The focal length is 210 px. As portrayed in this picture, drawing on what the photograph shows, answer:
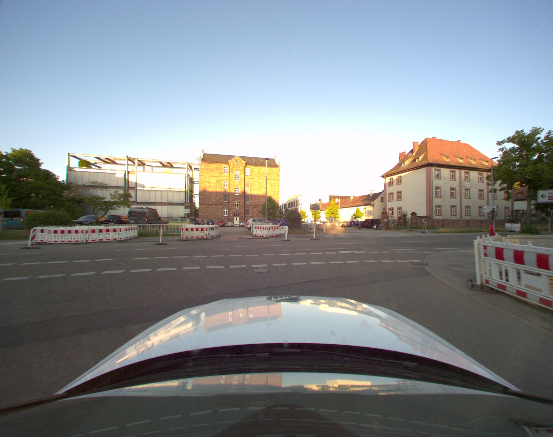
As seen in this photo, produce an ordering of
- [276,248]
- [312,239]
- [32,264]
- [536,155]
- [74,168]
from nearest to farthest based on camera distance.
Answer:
[32,264] < [276,248] < [312,239] < [536,155] < [74,168]

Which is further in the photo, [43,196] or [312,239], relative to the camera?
[43,196]

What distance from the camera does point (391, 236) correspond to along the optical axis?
20259 mm

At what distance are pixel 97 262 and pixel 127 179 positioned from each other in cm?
5626

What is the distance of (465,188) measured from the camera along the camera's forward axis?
39.3 metres

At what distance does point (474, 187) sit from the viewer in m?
40.0

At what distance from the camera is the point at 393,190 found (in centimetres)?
4507

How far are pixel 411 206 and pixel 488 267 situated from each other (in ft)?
138

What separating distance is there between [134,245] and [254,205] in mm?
45409

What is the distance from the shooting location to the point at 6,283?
4.74 meters

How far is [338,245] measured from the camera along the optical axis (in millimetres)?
12615

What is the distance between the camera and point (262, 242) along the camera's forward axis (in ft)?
48.9

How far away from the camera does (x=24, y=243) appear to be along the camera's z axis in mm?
14274

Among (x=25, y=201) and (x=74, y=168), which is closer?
(x=25, y=201)

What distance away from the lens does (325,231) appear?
27.8 meters

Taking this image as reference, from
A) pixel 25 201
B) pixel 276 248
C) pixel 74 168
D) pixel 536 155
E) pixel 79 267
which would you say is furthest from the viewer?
pixel 74 168

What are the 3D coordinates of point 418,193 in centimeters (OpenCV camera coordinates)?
(2618, -450, 3924)

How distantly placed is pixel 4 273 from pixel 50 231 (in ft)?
38.3

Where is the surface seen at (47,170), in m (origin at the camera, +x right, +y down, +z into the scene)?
(-47.09, -9.37, 41.84)

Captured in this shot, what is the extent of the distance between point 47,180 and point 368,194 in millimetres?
73075

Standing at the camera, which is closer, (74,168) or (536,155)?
(536,155)

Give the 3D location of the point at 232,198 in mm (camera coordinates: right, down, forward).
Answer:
(-13205, -5040, 57145)

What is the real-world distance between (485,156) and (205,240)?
5910 cm
